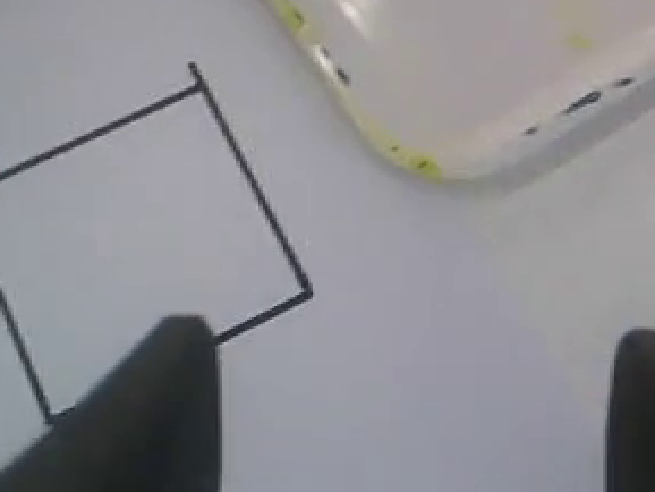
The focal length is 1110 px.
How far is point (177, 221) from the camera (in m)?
0.340
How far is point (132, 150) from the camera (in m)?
0.351
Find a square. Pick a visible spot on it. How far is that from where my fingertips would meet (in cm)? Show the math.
Where the fingertips would meet: pixel (429, 434), depth ≈ 12.0 cm
Square: pixel (137, 223), depth ≈ 34.0 cm
Forward = object depth - fingertip depth = 34.0 - 12.0 = 22.0 cm
Right of the fingertips ≈ -9.0 cm
Down from the fingertips ≈ -0.6 cm
Straight-line distance = sqrt(forward^2 + right^2 + down^2) = sqrt(22.0^2 + (-9.0)^2 + (-0.6)^2) = 23.8 cm
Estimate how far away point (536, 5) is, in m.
0.371
